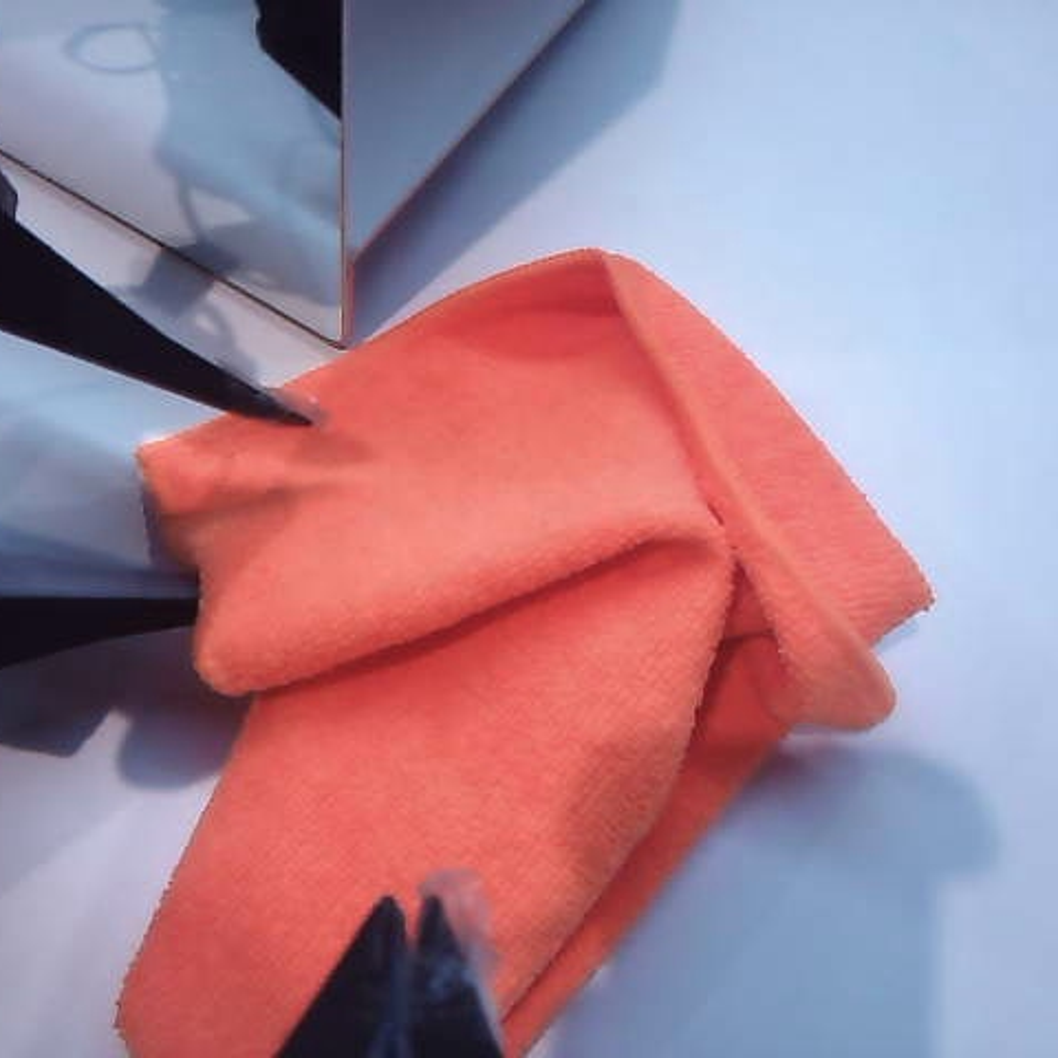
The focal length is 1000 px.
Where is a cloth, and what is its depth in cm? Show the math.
Pixel: (519, 640)
Opposite edges: (155, 915), (751, 361)
Apparent size = sqrt((751 - 155)**2 + (915 - 361)**2) = 814 px
Physical size ~ 18.2 cm
Depth = focal length * physical size / apparent size = 1000 * 18.2 / 814 = 22.4 cm
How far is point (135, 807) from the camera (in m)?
0.245
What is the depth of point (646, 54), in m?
0.313
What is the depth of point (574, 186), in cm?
29.8
